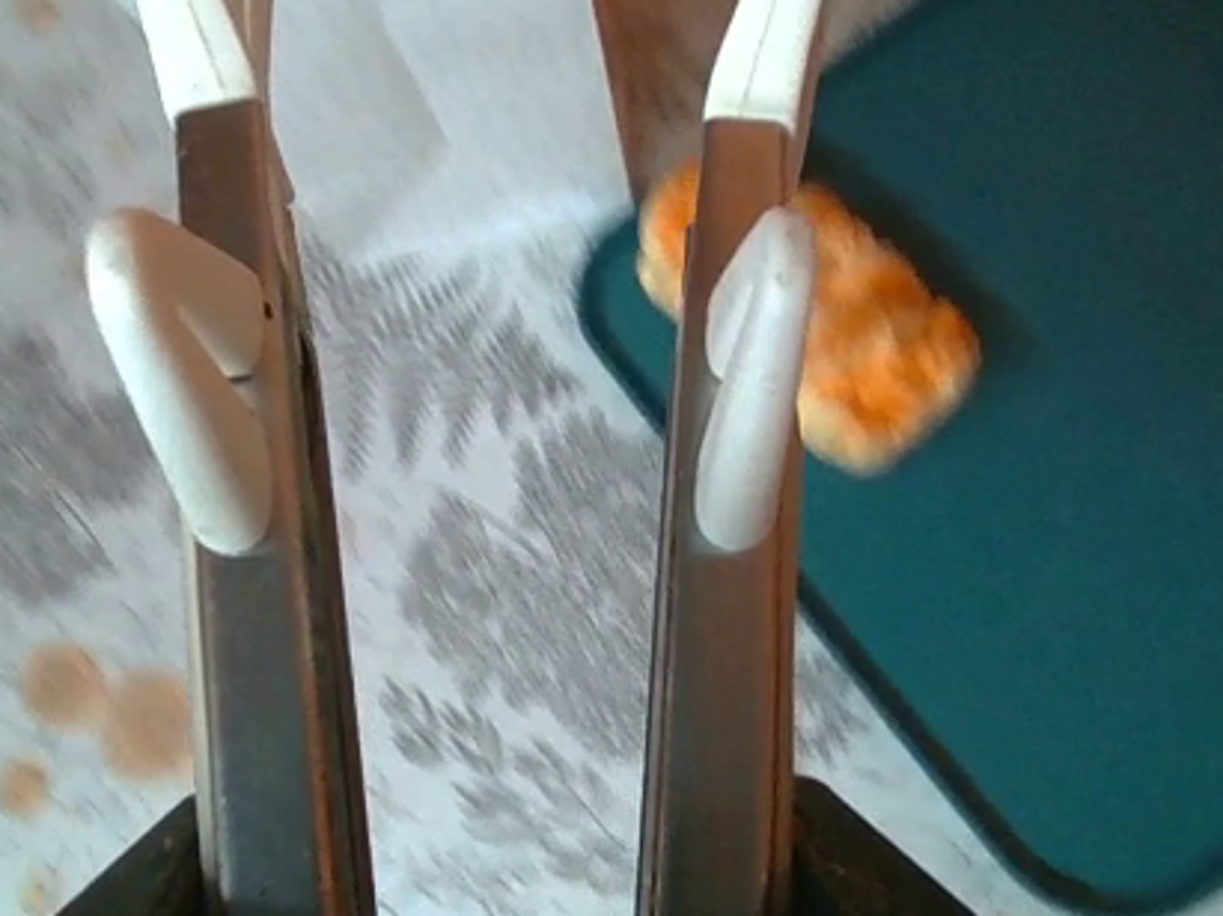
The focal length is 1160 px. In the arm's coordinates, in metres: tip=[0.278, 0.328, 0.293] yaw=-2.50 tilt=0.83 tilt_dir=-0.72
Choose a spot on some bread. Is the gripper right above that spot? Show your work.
Bread: pixel (879, 358)
Going straight down, the gripper lands at: (698, 849)
Gap right in the image: about 0.064 m
Gap up in the image: about 0.134 m
Image right, in the arm's axes = (cos(yaw), sin(yaw)) = (cos(-2.50), sin(-2.50)) = (-0.801, -0.598)
Image up, in the arm's axes = (-sin(yaw), cos(yaw)) = (0.598, -0.801)
Move = gap right * image right + gap up * image up = 0.064 * (-0.801, -0.598) + 0.134 * (0.598, -0.801) = (0.029, -0.146) m
New position = tip + move = (0.278, 0.328) + (0.029, -0.146) = (0.307, 0.182) m
Distance to move = sqrt(0.029^2 + (-0.146)^2) = 0.149 m
Lined up (within 0.02 m)? 0.149 >= 0.02, so no
